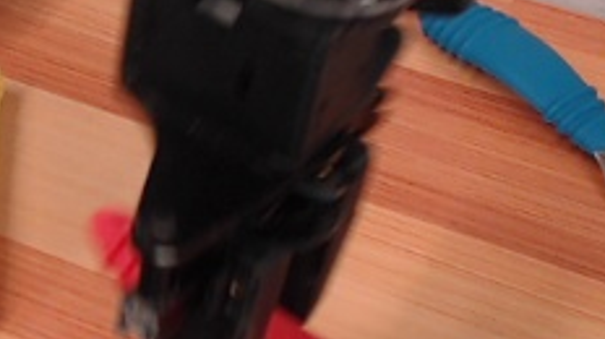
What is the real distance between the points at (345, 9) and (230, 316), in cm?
7.7
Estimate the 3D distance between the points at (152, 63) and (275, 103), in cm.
3.1
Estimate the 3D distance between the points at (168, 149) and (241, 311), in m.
0.039
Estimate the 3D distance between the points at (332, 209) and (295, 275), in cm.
2.5
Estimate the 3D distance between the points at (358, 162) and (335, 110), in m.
0.032
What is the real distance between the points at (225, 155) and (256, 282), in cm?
2.8
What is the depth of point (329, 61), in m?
0.314
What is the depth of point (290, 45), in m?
0.314
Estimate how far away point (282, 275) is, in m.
0.388
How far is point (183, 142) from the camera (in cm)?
33.1
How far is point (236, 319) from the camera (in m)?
0.341
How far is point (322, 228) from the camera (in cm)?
37.3
